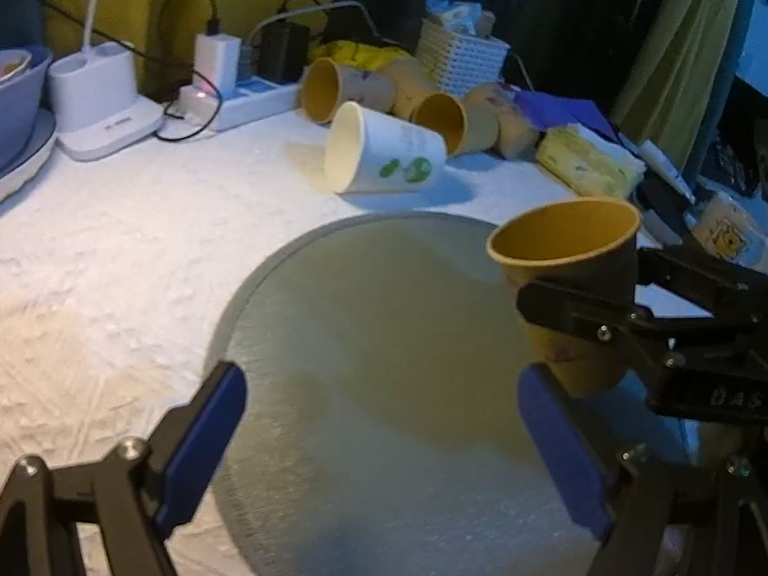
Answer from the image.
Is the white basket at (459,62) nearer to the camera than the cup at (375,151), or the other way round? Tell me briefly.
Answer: the cup
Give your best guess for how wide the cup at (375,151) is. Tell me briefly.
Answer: Just about 6.2 cm.
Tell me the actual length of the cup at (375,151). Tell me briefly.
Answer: Maybe 9.6 cm.
